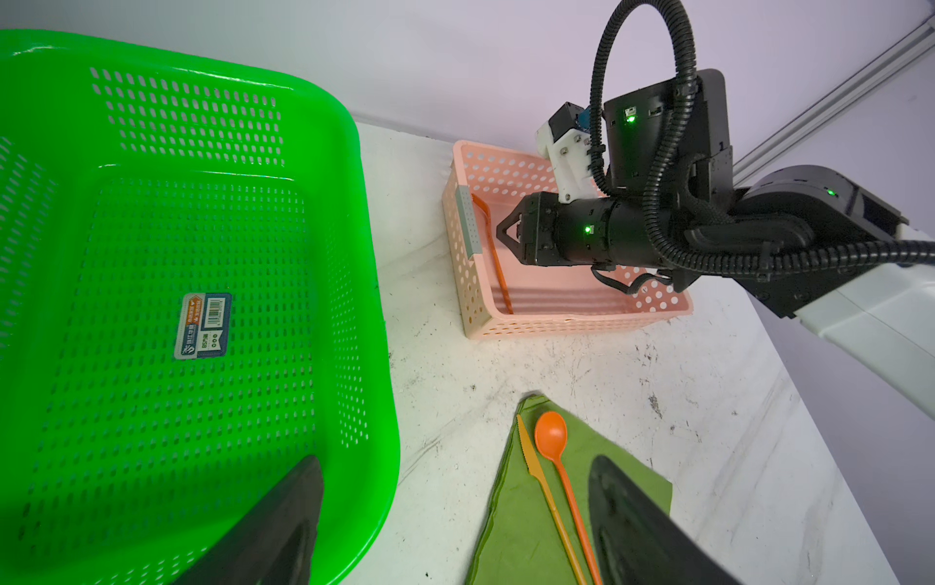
Question: To end up at the pink basket near (x=560, y=299), should the bright green perforated tray near (x=183, y=175) be nudged left or right?
Answer: Right.

Question: From the viewpoint of the camera, is the bright green perforated tray near (x=183, y=175) to the right or left of the spoon near (x=550, y=425)?
Answer: Left.

Question: Does 7 inches of forward motion undershoot the pink basket near (x=560, y=299), in terms of where the gripper's fingertips end up?
Answer: Yes.

Question: Would a 8 inches forward shift leave the gripper's fingertips short of the bright green perforated tray near (x=183, y=175)?
Answer: Yes.

Question: To get to the bright green perforated tray near (x=183, y=175), what vertical direction in the photo does the pink basket near (x=560, y=299) need to move in?
Answer: Up.

